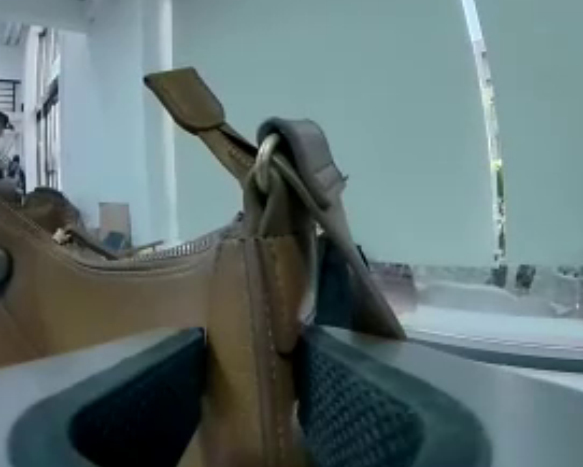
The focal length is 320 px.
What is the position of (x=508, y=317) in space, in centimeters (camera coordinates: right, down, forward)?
(101.1, 42.3, 141.3)

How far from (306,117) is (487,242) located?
0.832 meters

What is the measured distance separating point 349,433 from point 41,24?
338.3 centimetres

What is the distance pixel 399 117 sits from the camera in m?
1.075

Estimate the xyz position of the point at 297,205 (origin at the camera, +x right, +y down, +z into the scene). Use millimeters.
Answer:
(2, -8, 95)

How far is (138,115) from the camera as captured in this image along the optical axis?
1.790 m

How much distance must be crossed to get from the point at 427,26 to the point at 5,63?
8599mm

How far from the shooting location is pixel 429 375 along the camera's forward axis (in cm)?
8.0

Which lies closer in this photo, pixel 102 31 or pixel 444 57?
pixel 444 57

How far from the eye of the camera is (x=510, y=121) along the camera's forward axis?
0.846 m

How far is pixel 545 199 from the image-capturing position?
83.5 cm

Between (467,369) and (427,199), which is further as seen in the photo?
(427,199)

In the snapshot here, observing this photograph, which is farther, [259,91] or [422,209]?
[259,91]

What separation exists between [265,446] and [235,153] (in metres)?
0.100

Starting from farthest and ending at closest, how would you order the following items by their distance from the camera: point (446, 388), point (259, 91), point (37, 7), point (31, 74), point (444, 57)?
point (31, 74)
point (37, 7)
point (259, 91)
point (444, 57)
point (446, 388)

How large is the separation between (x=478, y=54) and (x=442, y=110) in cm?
21.5

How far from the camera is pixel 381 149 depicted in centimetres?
114.1

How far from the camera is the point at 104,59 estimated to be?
6.762 ft

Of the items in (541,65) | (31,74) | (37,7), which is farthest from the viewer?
(31,74)

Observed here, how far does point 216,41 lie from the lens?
152.7 centimetres

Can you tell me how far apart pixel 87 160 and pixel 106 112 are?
0.630 meters

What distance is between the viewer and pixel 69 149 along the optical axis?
2.854 meters

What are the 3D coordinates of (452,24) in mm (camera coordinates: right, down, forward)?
(554, -657, 878)
